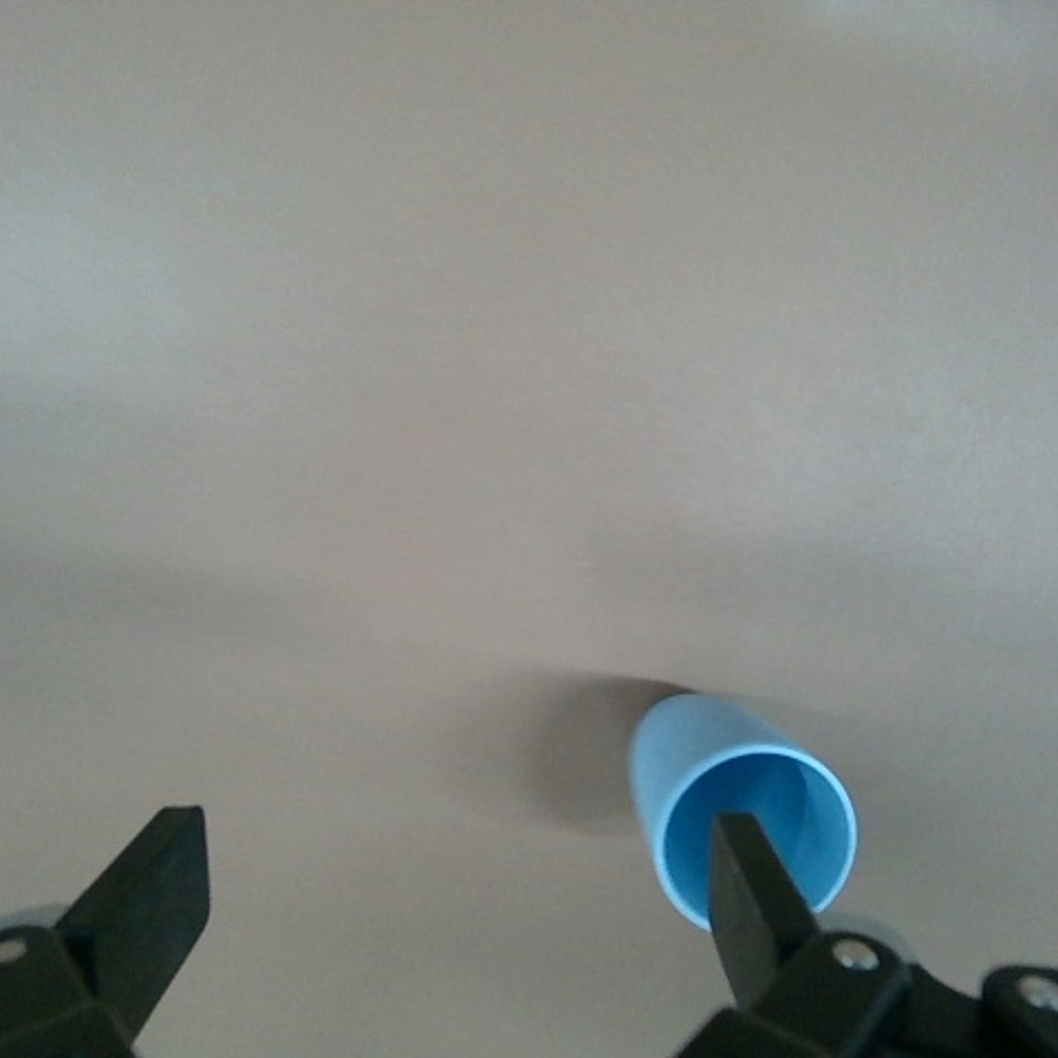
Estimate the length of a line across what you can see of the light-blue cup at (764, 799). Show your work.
Real size: about 7.4 cm
Edge pixels: (641, 819), (843, 787)
Size in pixels = sqrt((843 - 641)^2 + (819 - 787)^2) = 205 px
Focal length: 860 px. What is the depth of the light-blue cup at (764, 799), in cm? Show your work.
Depth = focal length * real size / size in pixels = 860 * 7.4 / 205 = 31.0 cm
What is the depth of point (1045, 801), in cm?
42.6
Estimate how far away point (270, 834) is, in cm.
41.0
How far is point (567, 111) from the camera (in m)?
0.38
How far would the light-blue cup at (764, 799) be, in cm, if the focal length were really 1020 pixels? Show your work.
Depth = focal length * real size / size in pixels = 1020 * 7.4 / 205 = 36.8 cm
